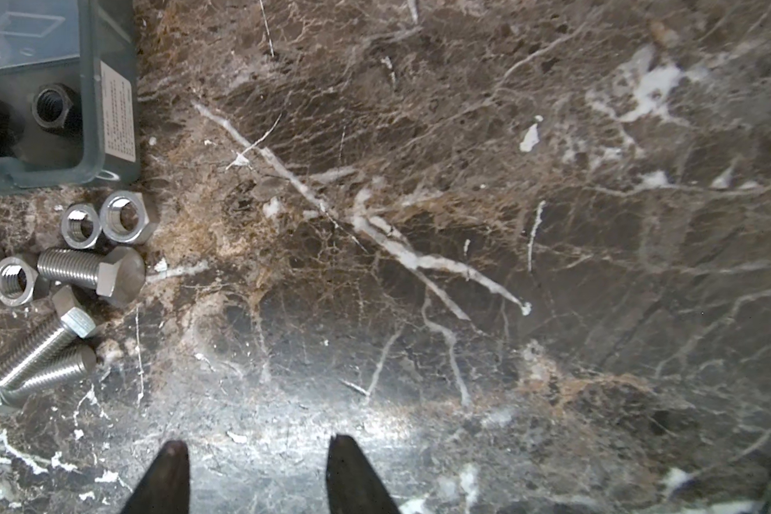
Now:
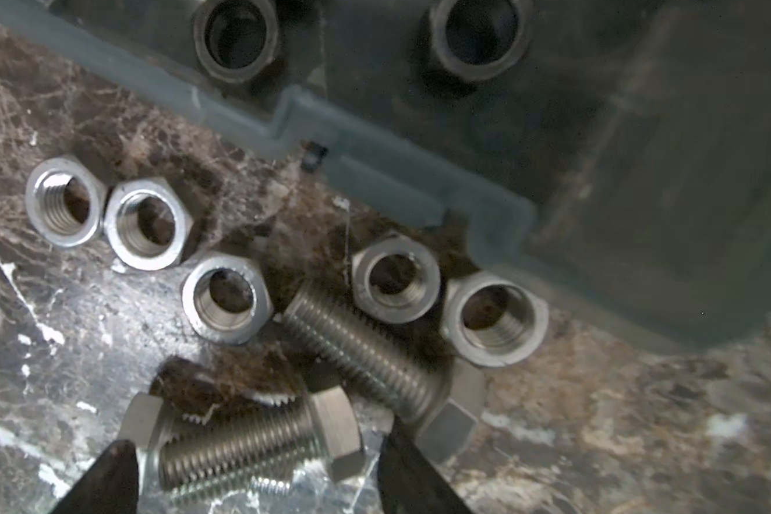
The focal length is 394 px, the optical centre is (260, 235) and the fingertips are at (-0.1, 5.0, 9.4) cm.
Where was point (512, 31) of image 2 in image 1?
[61, 101]
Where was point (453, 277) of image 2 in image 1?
[99, 209]
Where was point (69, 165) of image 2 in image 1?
out of view
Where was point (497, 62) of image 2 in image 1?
[61, 115]
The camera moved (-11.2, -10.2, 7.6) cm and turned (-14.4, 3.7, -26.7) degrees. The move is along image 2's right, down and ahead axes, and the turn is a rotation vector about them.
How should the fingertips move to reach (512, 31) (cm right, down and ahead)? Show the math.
In image 1: (61, 101)
Lens distortion: small
With the camera's turn undone = (61, 101) rotated by (14.4, -3.7, 26.7) degrees = (117, -129)
Disparity in x = 117 - 512 = -395 px
Pixels from centre = 117 - 260 = -143 px
Depth = (focal length · move right - pixels from centre · move ahead) / disparity = (394 · (-11.2) - (-143) · 7.6) / (-395) = (-4412.8 - (-1086.8)) / (-395) = -3326 / (-395) = 8.4 cm
Right of the camera ≈ 5.4 cm
Down from the camera ≈ -4.1 cm
From the fingertips = (right, down, depth) - fingertips = (5.4, -4.1, 8.4) - (-0.1, 5.0, 9.4) = (5.5, -9.1, -1.0) cm
Between the fingers? no
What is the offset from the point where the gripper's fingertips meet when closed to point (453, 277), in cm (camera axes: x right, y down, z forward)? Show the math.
In image 1: (99, 209)
Lens distortion: small
With the camera's turn undone = (99, 209) rotated by (14.4, -3.7, 26.7) degrees = (112, 22)
Disparity in x = 112 - 453 = -341 px
Pixels from centre = 112 - 260 = -148 px
Depth = (focal length · move right - pixels from centre · move ahead) / disparity = (394 · (-11.2) - (-148) · 7.6) / (-341) = (-4412.8 - (-1124.8)) / (-341) = -3288 / (-341) = 9.6 cm
Right of the camera = (x - centre x) · depth / focal length = (453 - 260) · 9.6 / 394 = 4.7 cm
Down from the camera = (y - centre y) · depth / focal length = (277 - 235) · 9.6 / 394 = 1.0 cm
From the fingertips = (right, down, depth) - fingertips = (4.7, 1.0, 9.6) - (-0.1, 5.0, 9.4) = (4.8, -4.0, 0.2) cm
Between the fingers? no
